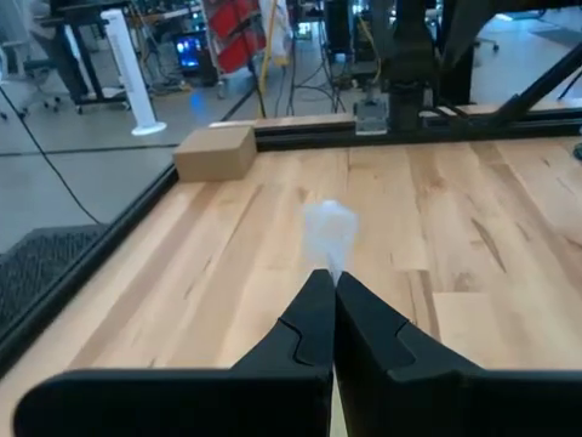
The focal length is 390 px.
What is the depth value of the spot at pixel [143, 290]?
I'd say 40.9 cm.
distance from camera to the spot at pixel [542, 169]?
About 51.4 cm.
What's the range from the camera to the spot at pixel [210, 143]?
Approximately 61.4 cm.
dist the spot at pixel [232, 244] to the spot at pixel [143, 290]?
approx 10.8 cm
What's the camera depth reading for the spot at pixel [52, 125]?
401.3 cm from the camera.
